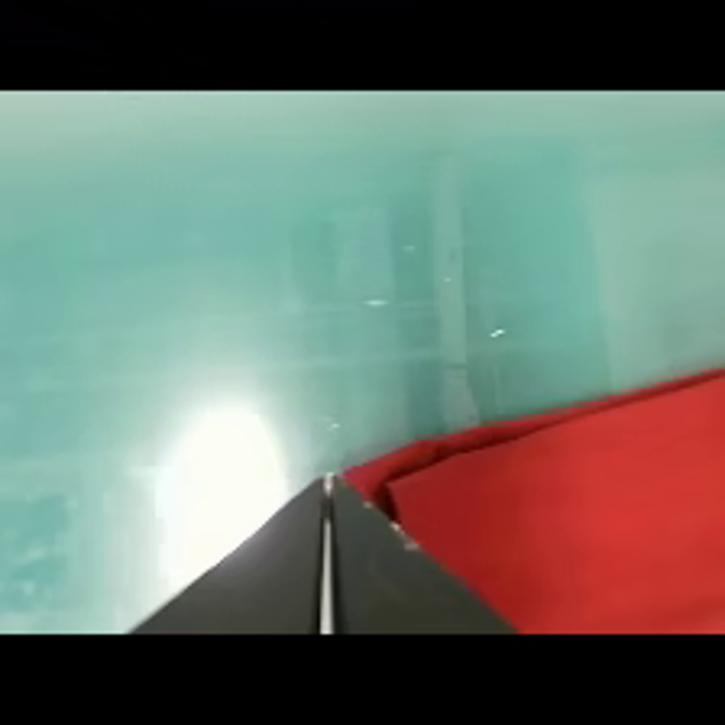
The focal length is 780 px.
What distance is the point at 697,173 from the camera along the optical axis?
19.79 inches

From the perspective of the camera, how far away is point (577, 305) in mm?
486

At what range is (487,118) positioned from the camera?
51.2 centimetres

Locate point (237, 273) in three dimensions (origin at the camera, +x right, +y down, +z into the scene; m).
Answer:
(-0.064, -0.065, 0.496)

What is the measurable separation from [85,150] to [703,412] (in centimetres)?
42.2

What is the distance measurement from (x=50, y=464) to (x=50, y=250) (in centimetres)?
13.7

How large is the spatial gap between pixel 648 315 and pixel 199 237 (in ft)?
0.945

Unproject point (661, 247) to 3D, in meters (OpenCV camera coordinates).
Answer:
(0.205, -0.081, 0.493)

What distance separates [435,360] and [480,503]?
0.302ft

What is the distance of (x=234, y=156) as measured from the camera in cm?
50.9

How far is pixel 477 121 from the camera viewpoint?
511 millimetres

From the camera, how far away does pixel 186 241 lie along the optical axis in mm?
499

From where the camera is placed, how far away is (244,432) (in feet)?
1.560

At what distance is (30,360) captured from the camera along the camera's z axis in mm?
486

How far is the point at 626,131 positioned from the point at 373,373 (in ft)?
0.762

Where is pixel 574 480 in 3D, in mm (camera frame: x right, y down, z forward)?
(137, 61, 451)

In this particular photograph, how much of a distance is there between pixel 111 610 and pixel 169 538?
53 millimetres

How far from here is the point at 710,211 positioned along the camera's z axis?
0.497m
